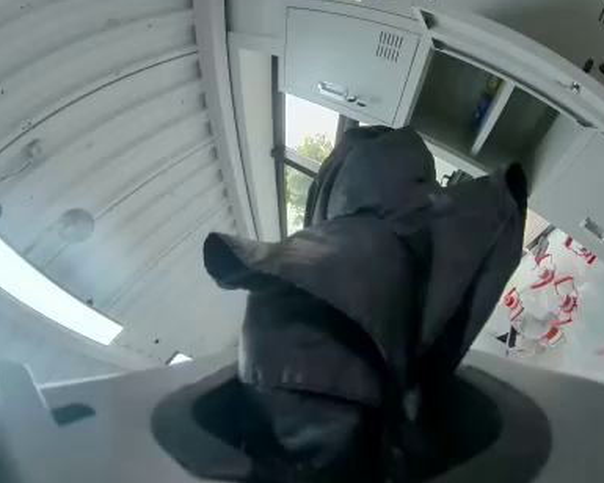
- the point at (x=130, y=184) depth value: 157cm.
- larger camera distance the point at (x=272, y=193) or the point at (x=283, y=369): The point at (x=272, y=193).
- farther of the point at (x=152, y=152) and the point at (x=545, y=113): The point at (x=152, y=152).
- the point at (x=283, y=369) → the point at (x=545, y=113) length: 108cm.
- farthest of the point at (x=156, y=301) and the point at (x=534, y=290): The point at (x=156, y=301).
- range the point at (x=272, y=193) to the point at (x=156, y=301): 172cm.
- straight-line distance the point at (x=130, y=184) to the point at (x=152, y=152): 28cm.
